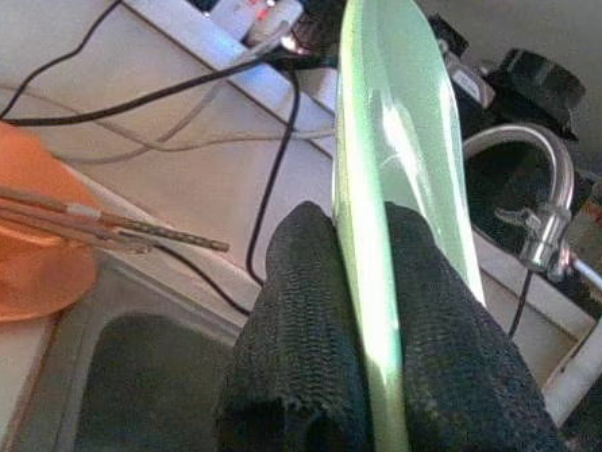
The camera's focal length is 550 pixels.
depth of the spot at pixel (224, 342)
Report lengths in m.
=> 0.523
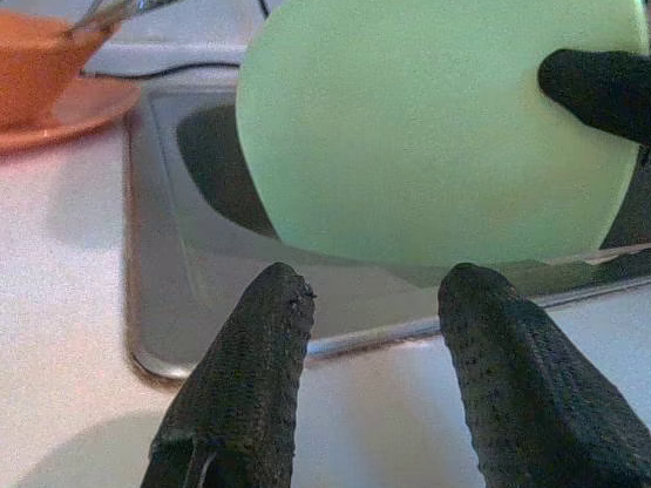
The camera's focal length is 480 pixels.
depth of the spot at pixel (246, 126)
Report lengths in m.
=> 0.301
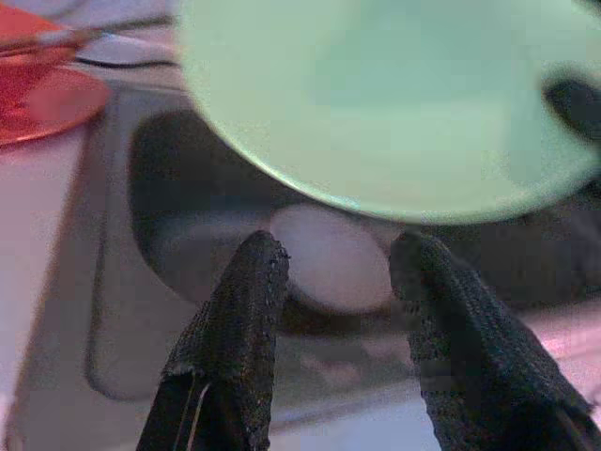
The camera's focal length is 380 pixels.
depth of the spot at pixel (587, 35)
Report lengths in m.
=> 0.187
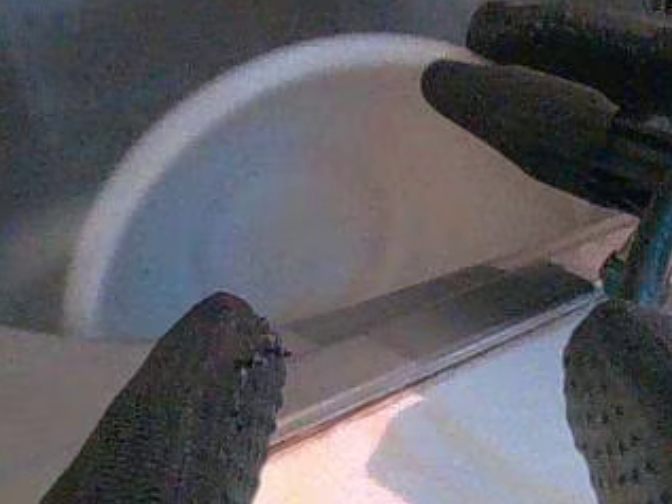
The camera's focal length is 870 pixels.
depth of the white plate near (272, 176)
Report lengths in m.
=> 0.297
